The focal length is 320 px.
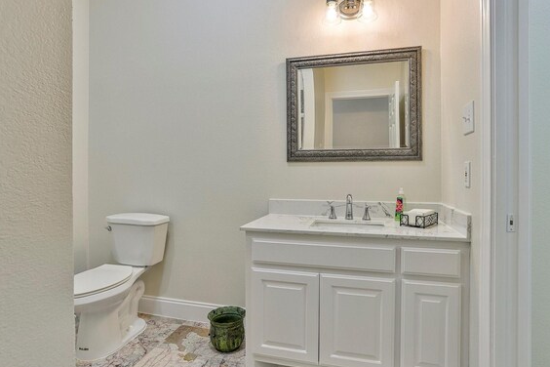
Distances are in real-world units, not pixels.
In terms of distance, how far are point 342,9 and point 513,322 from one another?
5.94 ft

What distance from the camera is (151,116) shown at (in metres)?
2.38

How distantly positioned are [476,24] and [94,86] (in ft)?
8.45

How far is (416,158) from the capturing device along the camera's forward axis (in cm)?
189

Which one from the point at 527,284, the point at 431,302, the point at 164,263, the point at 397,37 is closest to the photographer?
the point at 527,284

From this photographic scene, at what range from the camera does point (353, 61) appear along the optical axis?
1.96 m

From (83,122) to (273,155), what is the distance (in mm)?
1551

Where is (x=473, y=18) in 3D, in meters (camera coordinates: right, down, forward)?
(0.83, -0.69, 1.29)

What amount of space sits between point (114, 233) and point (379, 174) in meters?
1.86

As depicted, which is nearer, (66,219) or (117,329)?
(66,219)

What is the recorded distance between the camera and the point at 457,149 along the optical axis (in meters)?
1.56

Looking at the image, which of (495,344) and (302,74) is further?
(302,74)

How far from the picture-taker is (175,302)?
2377 millimetres

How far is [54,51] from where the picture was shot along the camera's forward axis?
1.68ft

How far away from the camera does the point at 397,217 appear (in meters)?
1.77

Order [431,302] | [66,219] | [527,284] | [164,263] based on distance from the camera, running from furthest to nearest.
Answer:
[164,263], [431,302], [527,284], [66,219]

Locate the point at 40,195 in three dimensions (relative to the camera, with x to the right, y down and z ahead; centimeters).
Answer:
(-36, 2, 49)

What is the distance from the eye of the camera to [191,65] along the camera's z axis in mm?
2282

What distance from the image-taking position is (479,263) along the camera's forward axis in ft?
4.12

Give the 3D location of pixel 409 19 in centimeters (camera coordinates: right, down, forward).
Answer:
(81, -100, 188)

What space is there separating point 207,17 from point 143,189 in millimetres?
1352

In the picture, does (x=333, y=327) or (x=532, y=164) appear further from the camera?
(x=333, y=327)

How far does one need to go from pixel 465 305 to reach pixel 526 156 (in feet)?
2.32
